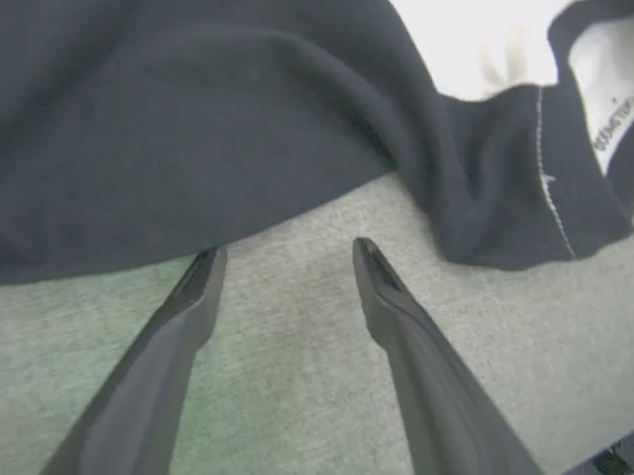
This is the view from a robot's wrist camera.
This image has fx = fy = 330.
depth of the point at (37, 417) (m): 0.09
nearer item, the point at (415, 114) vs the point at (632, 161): point at (415, 114)
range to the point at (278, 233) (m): 0.12
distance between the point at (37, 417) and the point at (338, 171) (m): 0.13
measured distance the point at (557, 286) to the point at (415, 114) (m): 0.10
